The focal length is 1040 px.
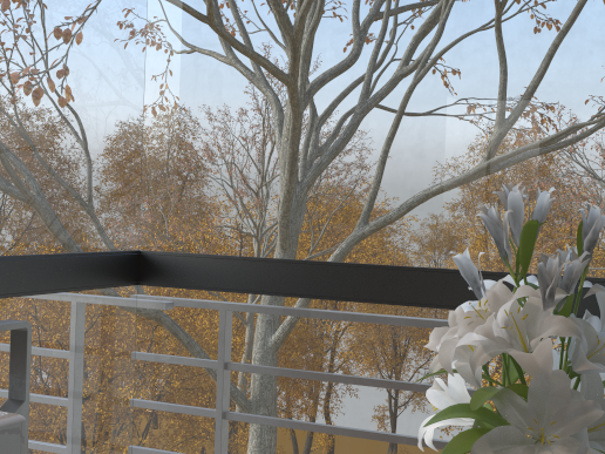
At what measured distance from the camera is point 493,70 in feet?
15.2

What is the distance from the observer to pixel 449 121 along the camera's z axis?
463 centimetres

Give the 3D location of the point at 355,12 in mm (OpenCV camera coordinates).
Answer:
(832, -3360, 16277)

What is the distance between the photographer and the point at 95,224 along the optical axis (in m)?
14.5

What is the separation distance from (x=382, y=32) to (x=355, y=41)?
4.40 ft

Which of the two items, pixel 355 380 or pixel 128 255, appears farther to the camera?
pixel 355 380

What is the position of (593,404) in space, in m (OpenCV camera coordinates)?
(0.48, 0.29, 1.73)

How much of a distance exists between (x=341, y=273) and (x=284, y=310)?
478cm

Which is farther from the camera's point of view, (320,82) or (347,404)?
(320,82)

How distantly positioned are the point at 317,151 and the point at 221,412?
1093cm

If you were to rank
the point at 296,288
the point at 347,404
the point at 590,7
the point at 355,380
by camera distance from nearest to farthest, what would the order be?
the point at 296,288
the point at 590,7
the point at 347,404
the point at 355,380

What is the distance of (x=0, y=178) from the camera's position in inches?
570

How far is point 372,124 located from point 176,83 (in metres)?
1.12

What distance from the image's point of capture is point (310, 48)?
15.1 metres

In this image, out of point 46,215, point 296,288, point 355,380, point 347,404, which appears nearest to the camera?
point 296,288

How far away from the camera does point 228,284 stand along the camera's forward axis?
266cm

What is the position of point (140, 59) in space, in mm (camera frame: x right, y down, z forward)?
(-844, -872, 5364)

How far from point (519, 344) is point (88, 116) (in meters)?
3.66

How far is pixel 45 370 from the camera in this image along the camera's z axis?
36.3 meters

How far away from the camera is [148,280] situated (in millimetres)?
2759

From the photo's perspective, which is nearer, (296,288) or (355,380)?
(296,288)

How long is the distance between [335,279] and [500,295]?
29.7 inches

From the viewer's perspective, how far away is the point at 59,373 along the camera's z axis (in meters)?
34.2
